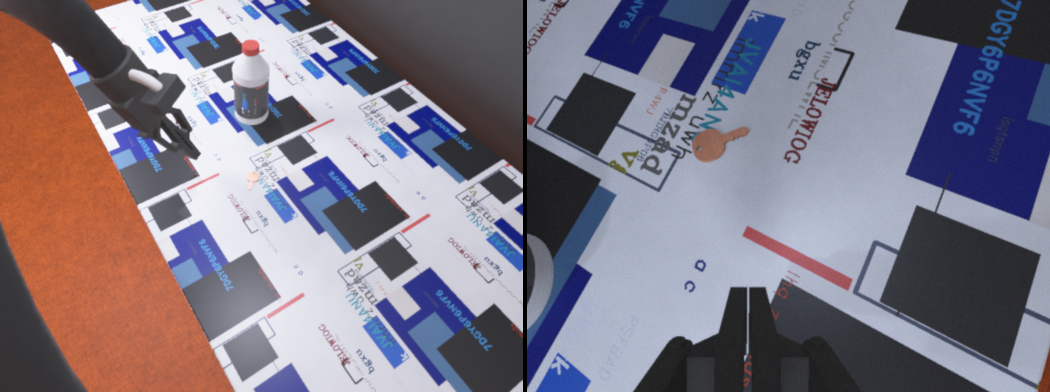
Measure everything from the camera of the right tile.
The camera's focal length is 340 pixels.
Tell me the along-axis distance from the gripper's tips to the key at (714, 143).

7.2 cm

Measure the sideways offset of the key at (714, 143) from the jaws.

left 2.3 cm

